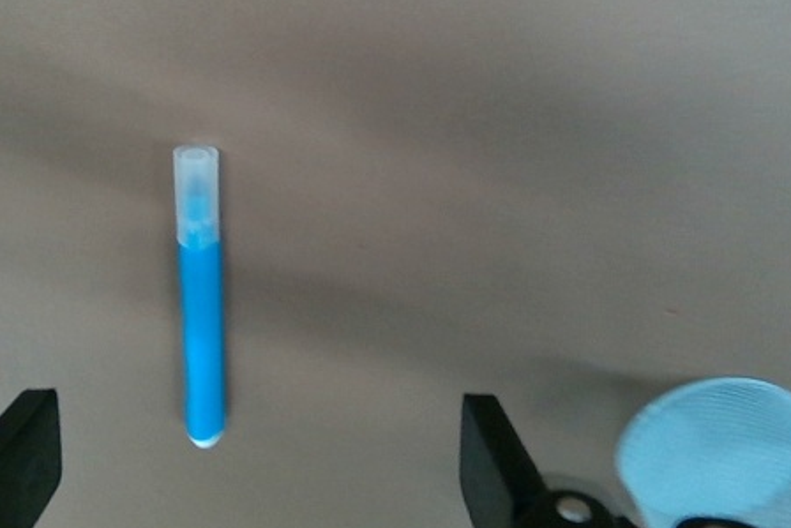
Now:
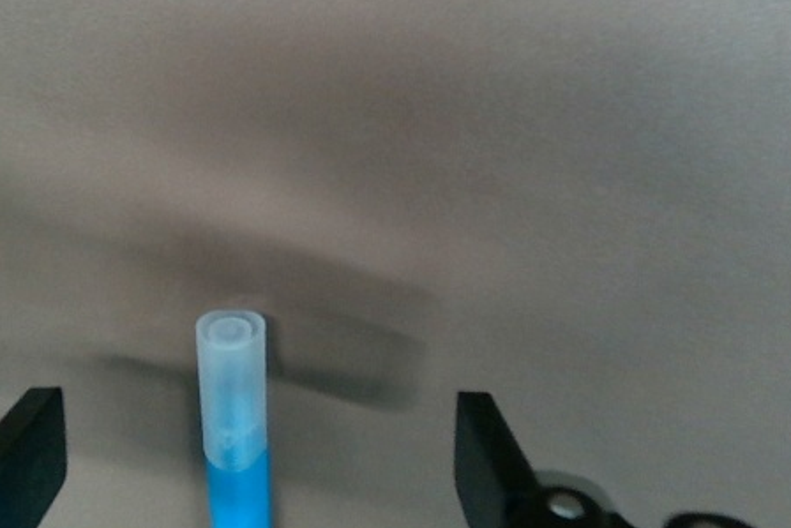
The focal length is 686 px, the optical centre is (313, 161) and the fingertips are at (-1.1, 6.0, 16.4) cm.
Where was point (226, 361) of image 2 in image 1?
[193, 174]
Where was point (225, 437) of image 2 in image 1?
[191, 225]
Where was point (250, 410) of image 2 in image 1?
[208, 210]
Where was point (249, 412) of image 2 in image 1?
[207, 211]
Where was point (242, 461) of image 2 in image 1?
[202, 242]
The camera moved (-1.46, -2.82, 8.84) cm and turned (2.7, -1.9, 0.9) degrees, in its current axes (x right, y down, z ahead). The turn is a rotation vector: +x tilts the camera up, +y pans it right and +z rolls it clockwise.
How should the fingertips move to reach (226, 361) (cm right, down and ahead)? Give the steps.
Same point in image 1: (193, 174)
Lens distortion: small
Without the rotation = (193, 174) rotated by (-2.7, 1.9, -0.9) degrees = (217, 208)
Parallax in y = 208 − 361 = -153 px
Pixels from centre = 208 − 161 = 47 px
Depth = (focal length × move down − pixels from centre × move ahead) ÷ parallax = (686 × (-2.82) − 47 × 8.84) ÷ (-153) = (-1934.52 − 415.48) ÷ (-153) = -2350 ÷ (-153) = 15.4 cm
Right of the camera = (x − centre x) × depth ÷ focal length = (226 − 313) × 15.4 ÷ 686 = -2.0 cm
Down from the camera = (y − centre y) × depth ÷ focal length = (361 − 161) × 15.4 ÷ 686 = 4.5 cm
Offset = (right, down, depth) − fingertips = (-2.0, 4.5, 15.4) − (-1.1, 6.0, 16.4) = (-0.9, -1.5, -1.0) cm
Between the fingers? maybe
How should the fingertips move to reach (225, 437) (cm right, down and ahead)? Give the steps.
Same point in image 1: (191, 225)
Lens distortion: small
Without the rotation = (191, 225) rotated by (-2.7, 1.9, -0.9) degrees = (215, 259)
Parallax in y = 259 − 437 = -178 px
Pixels from centre = 259 − 161 = 98 px
Depth = (focal length × move down − pixels from centre × move ahead) ÷ parallax = (686 × (-2.82) − 98 × 8.84) ÷ (-178) = (-1934.52 − 866.32) ÷ (-178) = -2800.84 ÷ (-178) = 15.7 cm
Right of the camera = (x − centre x) × depth ÷ focal length = (225 − 313) × 15.7 ÷ 686 = -2.0 cm
Down from the camera = (y − centre y) × depth ÷ focal length = (437 − 161) × 15.7 ÷ 686 = 6.3 cm
Offset = (right, down, depth) − fingertips = (-2.0, 6.3, 15.7) − (-1.1, 6.0, 16.4) = (-0.9, 0.3, -0.7) cm
Between the fingers? yes
